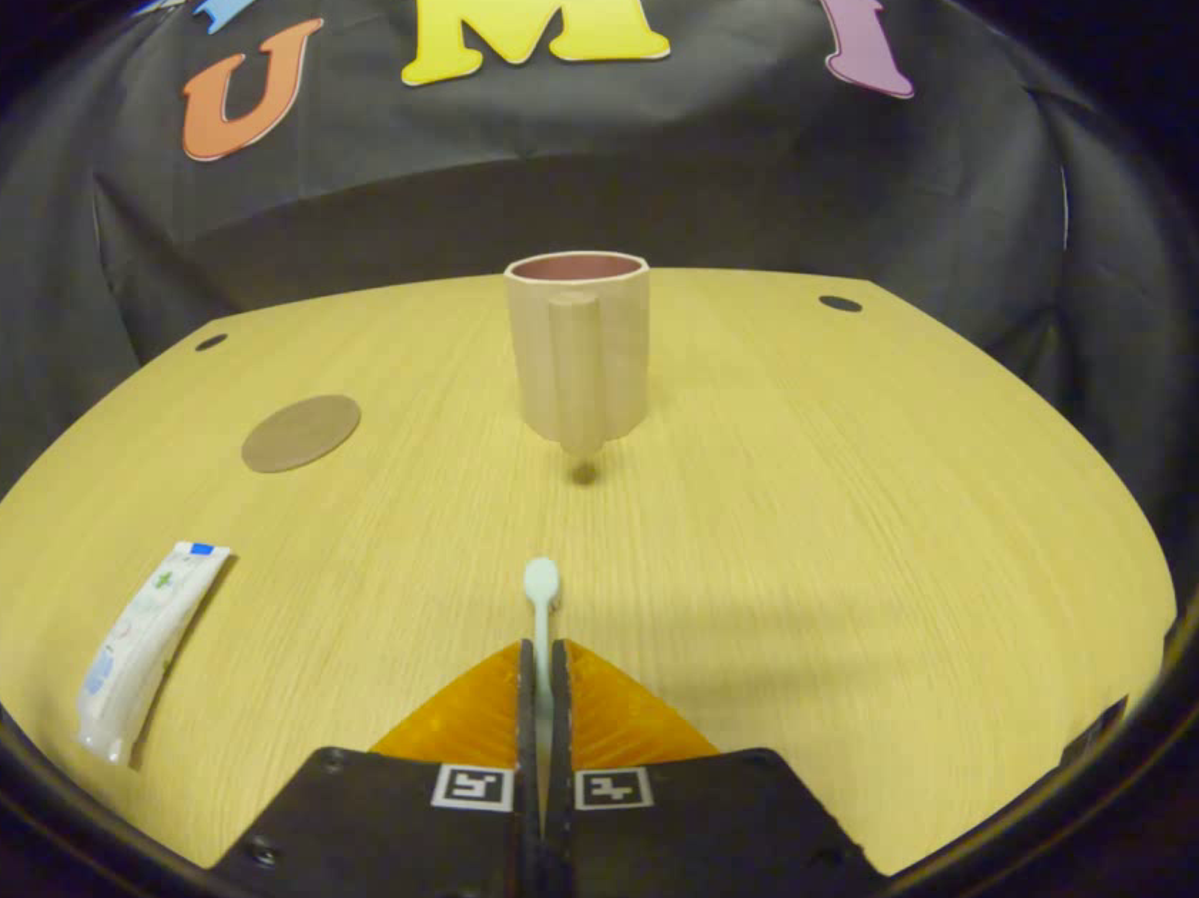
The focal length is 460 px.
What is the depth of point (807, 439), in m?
0.247
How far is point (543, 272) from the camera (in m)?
0.254
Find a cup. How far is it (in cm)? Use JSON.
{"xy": [578, 294], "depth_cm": 19.7}
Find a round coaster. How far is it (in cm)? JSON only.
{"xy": [311, 425], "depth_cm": 30.0}
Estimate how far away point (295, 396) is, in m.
0.342
